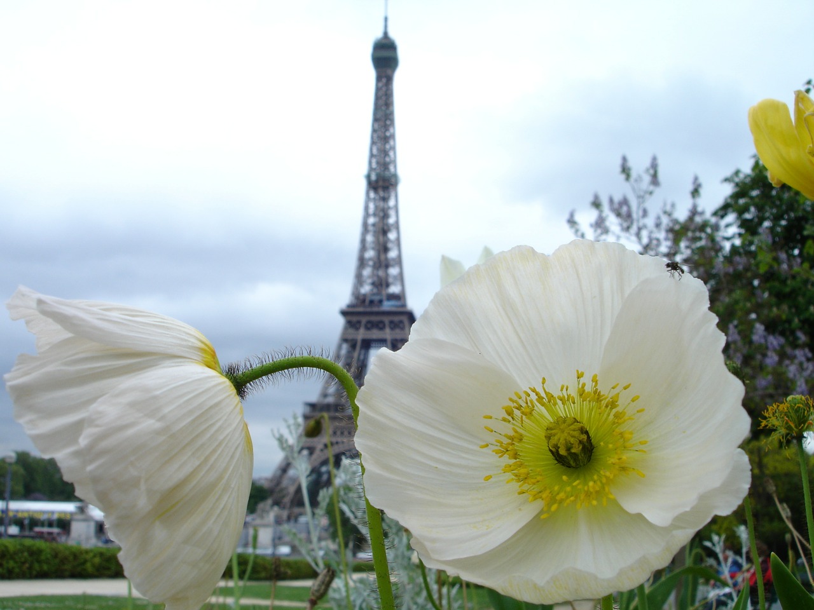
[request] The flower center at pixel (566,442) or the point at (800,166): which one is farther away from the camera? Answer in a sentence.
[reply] Between the flower center at pixel (566,442) and the point at (800,166), the object deeper in the scene is the point at (800,166).
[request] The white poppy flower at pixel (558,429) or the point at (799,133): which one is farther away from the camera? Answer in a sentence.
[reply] Between the white poppy flower at pixel (558,429) and the point at (799,133), the object deeper in the scene is the point at (799,133).
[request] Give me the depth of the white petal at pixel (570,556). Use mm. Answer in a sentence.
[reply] Looking through the camera, the white petal at pixel (570,556) is about 220 mm away.
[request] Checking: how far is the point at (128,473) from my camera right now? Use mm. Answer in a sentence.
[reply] The point at (128,473) appears at a camera distance of 213 mm.
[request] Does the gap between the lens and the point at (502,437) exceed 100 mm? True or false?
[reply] true
